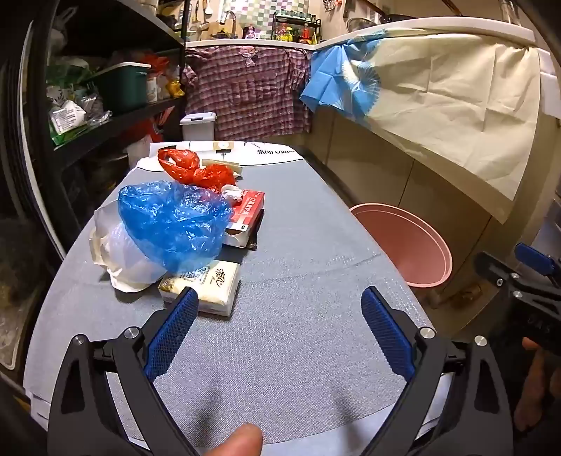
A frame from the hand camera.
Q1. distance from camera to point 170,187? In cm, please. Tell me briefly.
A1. Approximately 20.5 centimetres.

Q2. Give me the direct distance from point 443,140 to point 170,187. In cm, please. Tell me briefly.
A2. They're about 53.1 centimetres apart.

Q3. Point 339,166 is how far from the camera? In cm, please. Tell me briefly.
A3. 101.8 centimetres or so.

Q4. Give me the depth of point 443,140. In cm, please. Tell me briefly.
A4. Around 35.7 centimetres.

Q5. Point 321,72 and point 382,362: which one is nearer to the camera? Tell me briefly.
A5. Going with point 382,362.

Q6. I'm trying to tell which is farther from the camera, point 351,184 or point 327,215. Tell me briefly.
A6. Point 351,184 is the farther one.

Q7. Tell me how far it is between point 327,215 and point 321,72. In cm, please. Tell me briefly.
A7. Approximately 92.7 centimetres.

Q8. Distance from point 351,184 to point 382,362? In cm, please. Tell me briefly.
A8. They're about 85.8 centimetres apart.

